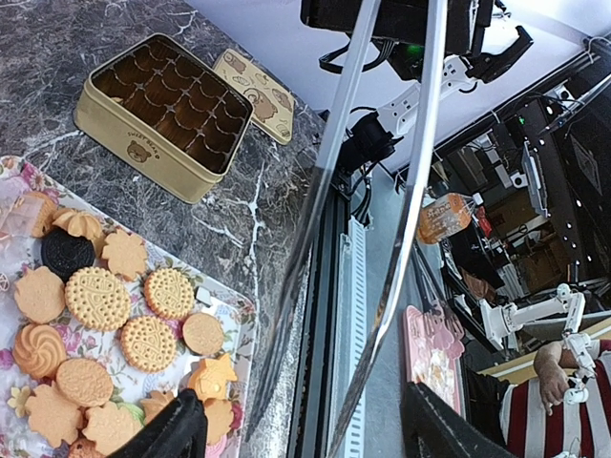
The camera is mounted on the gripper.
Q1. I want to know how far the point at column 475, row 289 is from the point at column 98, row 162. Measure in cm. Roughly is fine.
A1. Approx. 380 cm.

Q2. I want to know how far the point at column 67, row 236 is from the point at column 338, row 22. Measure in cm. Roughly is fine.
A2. Approx. 24 cm.

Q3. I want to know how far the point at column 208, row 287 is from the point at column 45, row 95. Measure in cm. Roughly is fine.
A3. Approx. 28 cm.

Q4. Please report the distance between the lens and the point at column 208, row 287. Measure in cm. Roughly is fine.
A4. Approx. 31 cm.

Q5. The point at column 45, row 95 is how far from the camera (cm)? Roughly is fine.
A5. Approx. 26 cm.

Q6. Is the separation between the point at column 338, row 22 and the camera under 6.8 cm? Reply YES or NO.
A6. NO.

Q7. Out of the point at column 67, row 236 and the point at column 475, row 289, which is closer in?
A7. The point at column 67, row 236.

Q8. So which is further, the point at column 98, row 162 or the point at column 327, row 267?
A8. The point at column 327, row 267.

